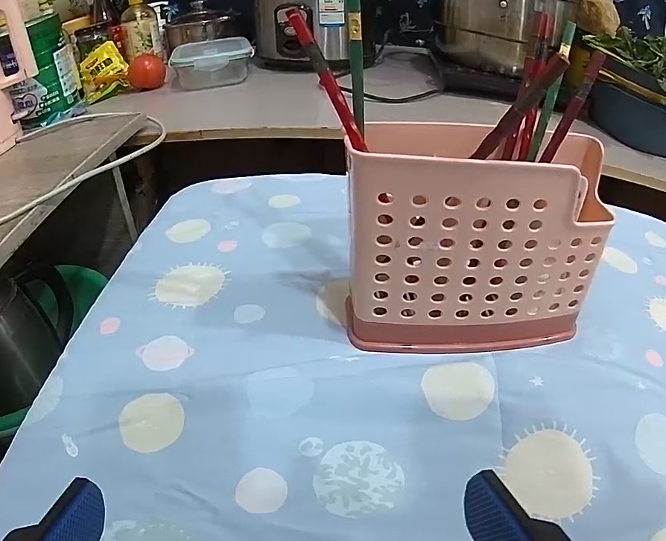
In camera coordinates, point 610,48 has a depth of 60.4 cm.
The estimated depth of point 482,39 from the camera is 69.1 cm.
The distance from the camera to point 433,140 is 29.6 cm.
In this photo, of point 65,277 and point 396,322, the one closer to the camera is point 396,322.
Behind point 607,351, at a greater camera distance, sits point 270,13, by 44.6 cm.
